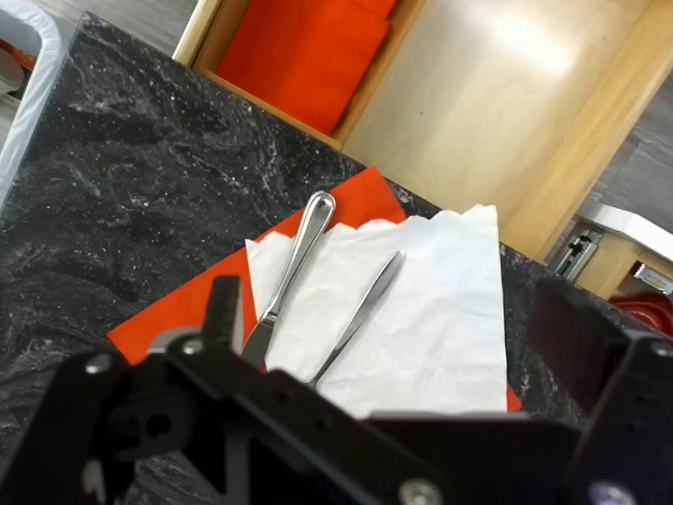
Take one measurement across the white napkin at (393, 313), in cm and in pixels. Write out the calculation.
Real size ≈ 17.9 cm
Edges: (278, 319), (502, 308)
Size in pixels = √((502 − 278)² + (319 − 308)²) = 224 px
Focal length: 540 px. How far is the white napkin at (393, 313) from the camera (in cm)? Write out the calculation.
Distance from the camera = focal length × real size ÷ size in pixels = 540 × 17.9 ÷ 224 = 43.2 cm
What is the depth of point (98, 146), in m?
0.401
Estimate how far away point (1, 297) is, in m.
0.428
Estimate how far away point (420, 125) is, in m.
0.549
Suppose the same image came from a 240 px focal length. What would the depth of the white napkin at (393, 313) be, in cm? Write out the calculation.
Distance from the camera = focal length × real size ÷ size in pixels = 240 × 17.9 ÷ 224 = 19.2 cm
